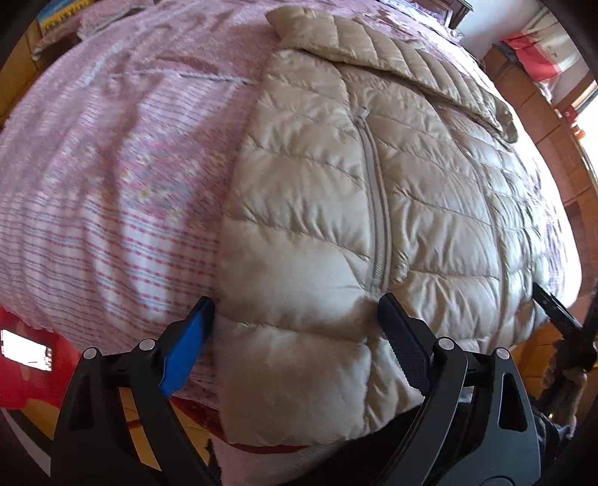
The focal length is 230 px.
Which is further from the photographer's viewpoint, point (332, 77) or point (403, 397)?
point (332, 77)

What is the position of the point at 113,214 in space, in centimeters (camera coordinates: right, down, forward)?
(-11.0, -1.5, 10.4)

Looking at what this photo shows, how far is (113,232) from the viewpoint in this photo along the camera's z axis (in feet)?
0.332

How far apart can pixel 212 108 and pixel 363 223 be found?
5.77 inches

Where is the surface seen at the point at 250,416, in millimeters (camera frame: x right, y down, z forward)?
(-20, 79, 78)

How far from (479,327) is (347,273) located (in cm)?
11.0

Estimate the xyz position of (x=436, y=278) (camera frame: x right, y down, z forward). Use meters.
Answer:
(0.086, 0.024, 0.119)

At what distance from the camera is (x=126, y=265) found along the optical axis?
9.8 centimetres

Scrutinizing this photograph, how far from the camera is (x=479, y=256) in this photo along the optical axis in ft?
0.423

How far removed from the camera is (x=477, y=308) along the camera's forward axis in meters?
0.115

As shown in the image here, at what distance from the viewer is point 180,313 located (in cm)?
10.1

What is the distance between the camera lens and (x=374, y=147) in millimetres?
153

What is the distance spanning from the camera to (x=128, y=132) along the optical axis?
0.124m

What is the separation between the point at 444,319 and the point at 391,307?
0.050m

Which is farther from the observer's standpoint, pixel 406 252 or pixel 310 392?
pixel 406 252

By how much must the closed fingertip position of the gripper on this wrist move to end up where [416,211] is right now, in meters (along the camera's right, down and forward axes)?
(0.079, -0.053, 0.002)

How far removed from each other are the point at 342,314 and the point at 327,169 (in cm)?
7.9

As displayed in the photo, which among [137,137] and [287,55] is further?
[287,55]

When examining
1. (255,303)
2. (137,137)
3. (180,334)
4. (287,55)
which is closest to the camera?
(180,334)

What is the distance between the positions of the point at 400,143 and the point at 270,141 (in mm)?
107

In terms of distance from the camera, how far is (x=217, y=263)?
106mm

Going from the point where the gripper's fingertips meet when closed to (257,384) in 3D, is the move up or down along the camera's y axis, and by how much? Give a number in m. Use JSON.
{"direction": "down", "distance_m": 0.028}

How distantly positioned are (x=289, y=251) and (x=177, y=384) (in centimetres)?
7.6

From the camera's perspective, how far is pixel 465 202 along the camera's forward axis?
0.143 meters

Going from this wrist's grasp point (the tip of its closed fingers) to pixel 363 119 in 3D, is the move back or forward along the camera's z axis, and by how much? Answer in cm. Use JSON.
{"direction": "forward", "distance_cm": 3.9}

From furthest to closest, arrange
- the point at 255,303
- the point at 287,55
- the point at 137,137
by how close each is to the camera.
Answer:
the point at 287,55
the point at 137,137
the point at 255,303

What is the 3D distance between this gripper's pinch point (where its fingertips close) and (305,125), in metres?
0.112
